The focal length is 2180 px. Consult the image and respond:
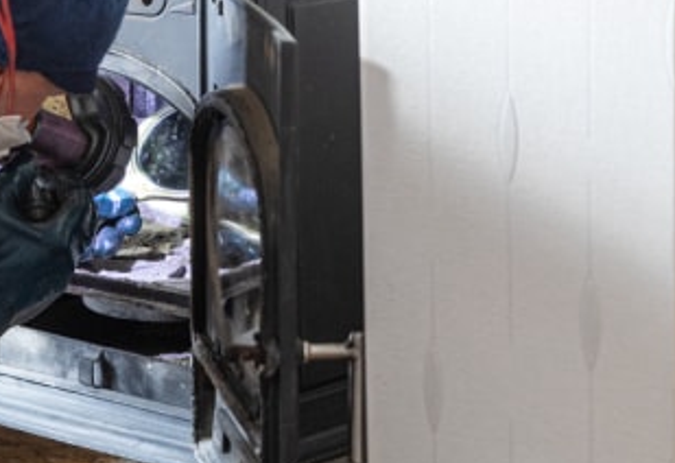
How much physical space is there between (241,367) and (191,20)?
0.47m

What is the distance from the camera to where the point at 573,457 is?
84.1 inches

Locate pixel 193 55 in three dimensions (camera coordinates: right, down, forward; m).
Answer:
(-0.17, -0.20, 2.50)

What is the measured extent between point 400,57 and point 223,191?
0.80 ft

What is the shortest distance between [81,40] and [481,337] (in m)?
0.50

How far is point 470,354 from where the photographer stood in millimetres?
2191

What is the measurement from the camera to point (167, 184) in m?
2.70

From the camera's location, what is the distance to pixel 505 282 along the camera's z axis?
2.15m

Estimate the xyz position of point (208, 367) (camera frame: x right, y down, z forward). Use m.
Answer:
(-0.14, 0.15, 2.36)

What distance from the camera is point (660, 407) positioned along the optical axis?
6.77 ft

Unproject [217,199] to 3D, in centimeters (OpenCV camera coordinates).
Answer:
(-13, -3, 231)

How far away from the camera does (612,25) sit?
2019 mm

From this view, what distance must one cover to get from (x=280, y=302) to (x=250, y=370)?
0.19 metres

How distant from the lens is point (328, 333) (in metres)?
2.61

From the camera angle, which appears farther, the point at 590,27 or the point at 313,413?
the point at 313,413

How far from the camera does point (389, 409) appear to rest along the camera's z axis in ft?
7.42

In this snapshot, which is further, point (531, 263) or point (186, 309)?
point (186, 309)

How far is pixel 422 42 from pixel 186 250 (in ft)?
2.21

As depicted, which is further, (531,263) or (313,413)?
(313,413)

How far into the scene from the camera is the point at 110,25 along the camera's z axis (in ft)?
6.76

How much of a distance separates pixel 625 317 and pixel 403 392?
28 cm
